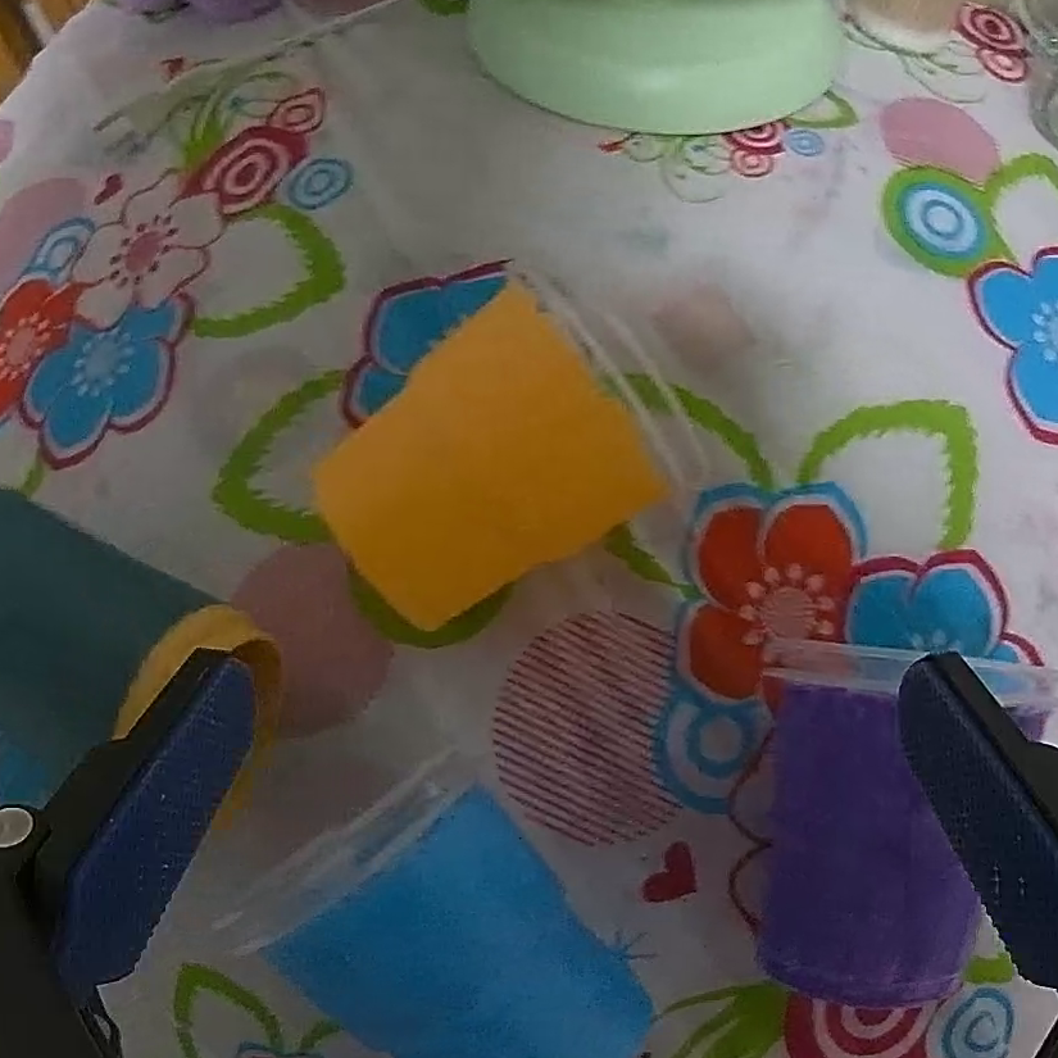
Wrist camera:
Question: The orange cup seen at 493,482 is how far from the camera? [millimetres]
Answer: 177mm

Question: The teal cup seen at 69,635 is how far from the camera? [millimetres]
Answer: 158mm

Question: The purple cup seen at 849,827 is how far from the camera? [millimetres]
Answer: 140mm

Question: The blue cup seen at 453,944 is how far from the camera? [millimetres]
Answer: 126mm

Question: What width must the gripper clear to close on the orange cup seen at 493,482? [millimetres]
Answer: 72mm

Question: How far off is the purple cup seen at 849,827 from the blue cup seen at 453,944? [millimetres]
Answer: 82mm

